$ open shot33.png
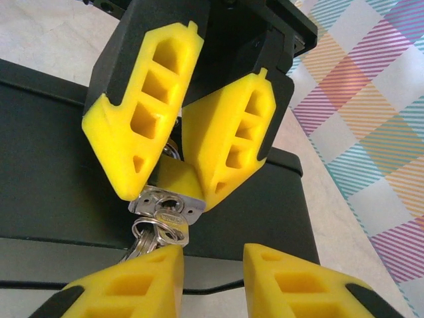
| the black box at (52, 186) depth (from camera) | 112 mm |
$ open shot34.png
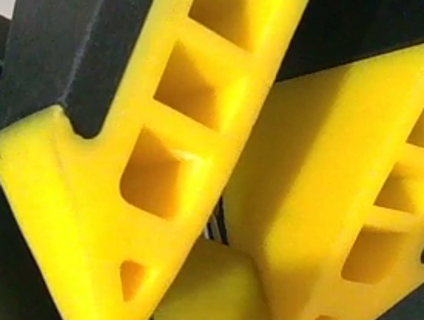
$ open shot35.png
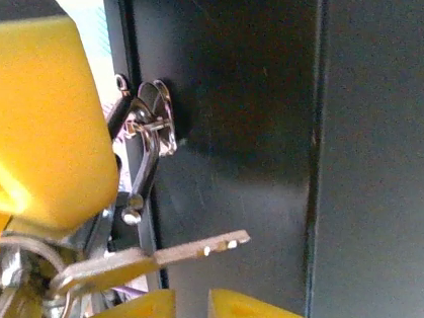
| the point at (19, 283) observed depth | 64 mm |
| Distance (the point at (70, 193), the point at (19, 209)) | 8 mm |
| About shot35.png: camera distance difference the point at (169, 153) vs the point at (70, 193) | 74 mm |
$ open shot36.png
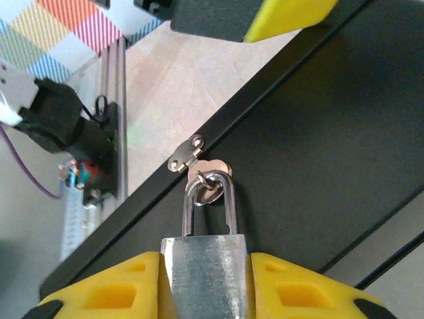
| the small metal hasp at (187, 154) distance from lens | 132 mm |
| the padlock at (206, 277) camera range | 78 mm |
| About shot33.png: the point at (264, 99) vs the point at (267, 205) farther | the point at (267, 205) |
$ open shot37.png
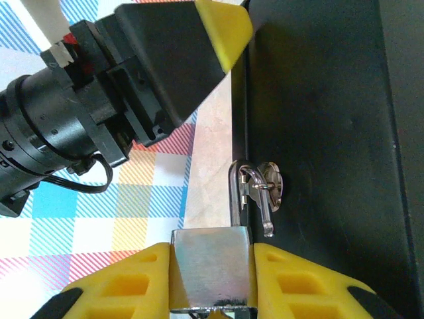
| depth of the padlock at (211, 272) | 77 mm |
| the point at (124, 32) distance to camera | 117 mm |
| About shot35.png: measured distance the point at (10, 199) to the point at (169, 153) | 80 mm |
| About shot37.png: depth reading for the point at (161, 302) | 61 mm |
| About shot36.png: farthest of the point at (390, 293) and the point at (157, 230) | the point at (390, 293) |
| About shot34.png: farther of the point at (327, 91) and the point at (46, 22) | the point at (327, 91) |
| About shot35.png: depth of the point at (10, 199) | 60 mm |
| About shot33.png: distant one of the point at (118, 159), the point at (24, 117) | the point at (24, 117) |
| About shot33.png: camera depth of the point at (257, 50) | 108 mm |
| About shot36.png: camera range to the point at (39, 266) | 454 mm |
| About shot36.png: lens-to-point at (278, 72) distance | 134 mm |
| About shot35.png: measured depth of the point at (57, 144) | 64 mm |
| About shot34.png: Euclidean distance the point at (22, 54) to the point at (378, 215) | 62 mm |
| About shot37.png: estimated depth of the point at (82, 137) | 145 mm |
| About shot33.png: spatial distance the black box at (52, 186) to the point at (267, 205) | 122 mm |
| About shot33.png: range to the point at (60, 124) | 128 mm |
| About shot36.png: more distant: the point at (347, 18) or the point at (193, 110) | the point at (193, 110) |
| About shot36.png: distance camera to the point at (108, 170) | 446 mm |
